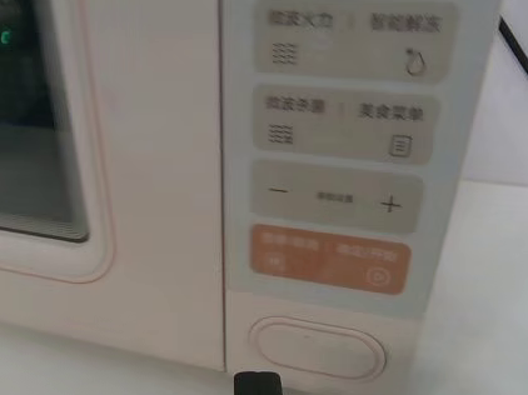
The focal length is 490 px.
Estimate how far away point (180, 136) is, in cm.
18.0
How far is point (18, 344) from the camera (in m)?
0.27
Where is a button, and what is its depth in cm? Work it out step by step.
Position in the image: (295, 344)
Endpoints: (251, 336), (385, 361)
Span in pixels = √((385 − 251)² + (361 − 336)²) = 136 px
Physical span ≈ 5.7 cm
Distance from the camera = focal length × physical span / span in pixels = 490 × 5.7 / 136 = 20.5 cm
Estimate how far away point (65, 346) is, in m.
0.27
